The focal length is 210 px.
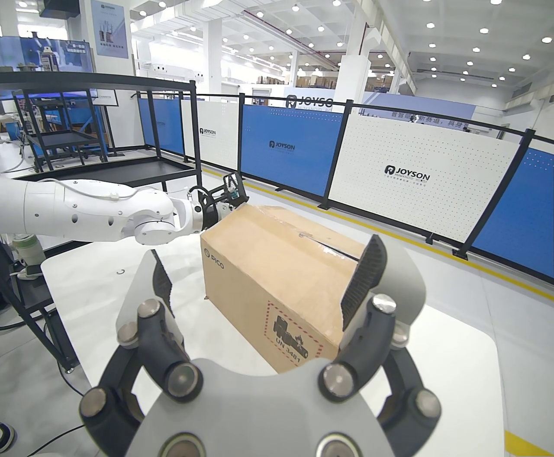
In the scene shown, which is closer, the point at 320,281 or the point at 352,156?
the point at 320,281

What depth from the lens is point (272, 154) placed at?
2.889 meters

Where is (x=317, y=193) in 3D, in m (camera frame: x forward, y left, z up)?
(2.713, -0.590, 0.455)

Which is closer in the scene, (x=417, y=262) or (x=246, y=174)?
(x=417, y=262)

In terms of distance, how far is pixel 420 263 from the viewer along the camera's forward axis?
1775 mm

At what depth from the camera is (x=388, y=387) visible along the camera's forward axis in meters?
0.343

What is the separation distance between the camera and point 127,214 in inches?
13.76

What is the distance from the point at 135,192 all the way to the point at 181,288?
241 millimetres

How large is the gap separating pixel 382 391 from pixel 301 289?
0.239 metres

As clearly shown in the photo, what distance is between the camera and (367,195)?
238.4cm

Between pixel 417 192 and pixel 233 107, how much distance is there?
263.8cm

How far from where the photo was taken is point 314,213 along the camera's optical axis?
2.407 m

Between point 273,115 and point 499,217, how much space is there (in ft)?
8.608

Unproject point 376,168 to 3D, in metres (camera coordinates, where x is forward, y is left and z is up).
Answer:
(2.218, -1.136, 0.662)

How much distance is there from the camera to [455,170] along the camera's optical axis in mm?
1819

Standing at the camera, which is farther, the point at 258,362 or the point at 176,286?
the point at 176,286

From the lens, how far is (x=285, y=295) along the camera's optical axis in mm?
283

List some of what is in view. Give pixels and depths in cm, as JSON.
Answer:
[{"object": "box", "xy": [277, 277], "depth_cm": 30.5}]
